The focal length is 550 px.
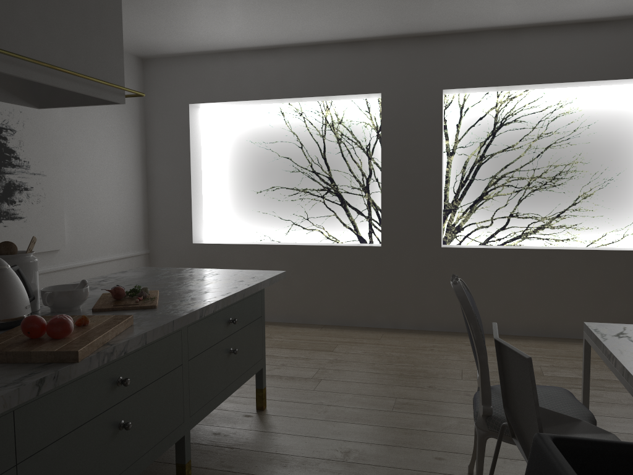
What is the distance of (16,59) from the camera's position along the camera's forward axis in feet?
5.29

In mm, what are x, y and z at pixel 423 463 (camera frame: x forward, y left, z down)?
(2294, -446, 945)

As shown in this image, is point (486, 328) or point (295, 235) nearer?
point (486, 328)

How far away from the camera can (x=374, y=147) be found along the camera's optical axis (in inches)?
194

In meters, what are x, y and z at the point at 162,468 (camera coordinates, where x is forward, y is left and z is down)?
(2.27, 0.64, 0.96)

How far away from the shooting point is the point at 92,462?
60.8 inches

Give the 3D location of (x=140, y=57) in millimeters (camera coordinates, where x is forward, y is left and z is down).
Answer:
(4947, 1592, -1626)

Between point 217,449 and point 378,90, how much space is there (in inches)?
123

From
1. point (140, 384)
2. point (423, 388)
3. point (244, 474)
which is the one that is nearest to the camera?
point (140, 384)

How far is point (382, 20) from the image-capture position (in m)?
3.96

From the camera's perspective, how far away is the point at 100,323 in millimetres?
1617

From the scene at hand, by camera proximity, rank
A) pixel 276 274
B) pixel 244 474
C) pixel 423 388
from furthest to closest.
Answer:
pixel 423 388, pixel 276 274, pixel 244 474

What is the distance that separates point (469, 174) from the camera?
187 inches

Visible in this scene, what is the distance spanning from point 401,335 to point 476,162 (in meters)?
1.63

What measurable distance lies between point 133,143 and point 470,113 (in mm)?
2974

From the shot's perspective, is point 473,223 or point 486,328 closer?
point 486,328

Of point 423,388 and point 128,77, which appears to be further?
point 128,77

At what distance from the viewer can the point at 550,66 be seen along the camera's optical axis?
13.6 ft

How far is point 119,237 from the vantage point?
4.72 metres

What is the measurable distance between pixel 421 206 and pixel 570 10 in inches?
68.3

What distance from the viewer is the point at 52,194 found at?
3885 millimetres

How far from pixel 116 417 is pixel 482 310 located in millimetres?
3372

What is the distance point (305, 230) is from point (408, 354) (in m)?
1.77
